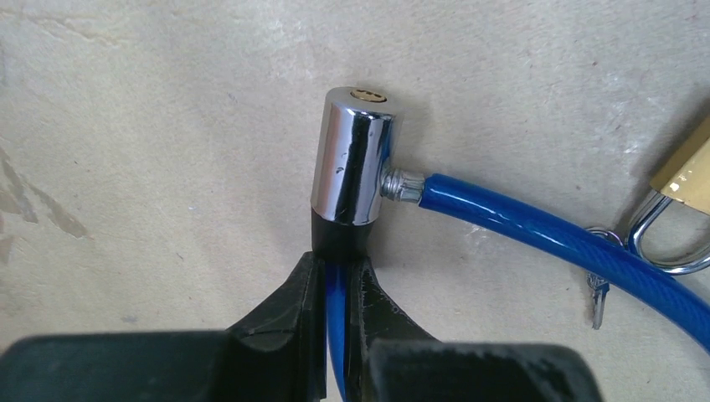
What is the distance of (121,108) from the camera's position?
147mm

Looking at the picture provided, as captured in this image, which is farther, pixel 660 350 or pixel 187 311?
pixel 187 311

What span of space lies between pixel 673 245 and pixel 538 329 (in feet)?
0.19

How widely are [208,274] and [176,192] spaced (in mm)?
43

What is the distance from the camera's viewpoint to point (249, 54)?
12.8cm

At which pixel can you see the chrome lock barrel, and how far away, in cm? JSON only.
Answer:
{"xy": [352, 163], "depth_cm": 11.2}

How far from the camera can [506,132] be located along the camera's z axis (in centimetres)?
12.1

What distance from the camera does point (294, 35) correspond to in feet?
0.40

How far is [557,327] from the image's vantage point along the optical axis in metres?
0.15

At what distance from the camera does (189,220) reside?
163 millimetres

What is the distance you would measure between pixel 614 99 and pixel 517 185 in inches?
1.52

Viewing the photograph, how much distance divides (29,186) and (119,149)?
0.06 meters

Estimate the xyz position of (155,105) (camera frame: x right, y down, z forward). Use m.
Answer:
(-0.082, -0.040, 0.143)

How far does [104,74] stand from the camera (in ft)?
0.47

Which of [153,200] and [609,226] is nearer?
[609,226]

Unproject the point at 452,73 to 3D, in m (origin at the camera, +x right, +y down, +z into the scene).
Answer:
(0.030, -0.043, 0.117)

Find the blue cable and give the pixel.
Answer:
(519, 224)

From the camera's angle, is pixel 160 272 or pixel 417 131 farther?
pixel 160 272

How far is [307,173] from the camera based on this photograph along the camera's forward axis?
0.14 m
